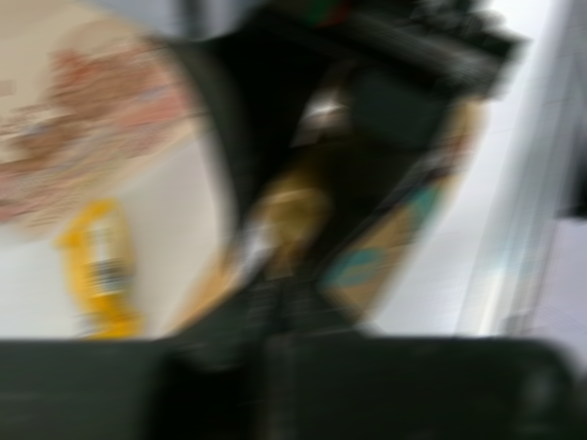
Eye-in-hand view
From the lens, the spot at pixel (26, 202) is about 16.4 inches away.
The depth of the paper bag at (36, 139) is 14.0 inches.
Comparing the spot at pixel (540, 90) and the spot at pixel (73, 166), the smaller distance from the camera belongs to the spot at pixel (73, 166).
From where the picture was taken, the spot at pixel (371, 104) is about 4.2 inches away.
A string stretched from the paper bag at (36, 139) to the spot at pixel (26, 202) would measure 3.3 inches.
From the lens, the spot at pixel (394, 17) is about 4.1 inches away.
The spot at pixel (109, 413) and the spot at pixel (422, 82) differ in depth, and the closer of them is the spot at pixel (109, 413).
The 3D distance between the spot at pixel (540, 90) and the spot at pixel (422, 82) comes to 18.0 inches.
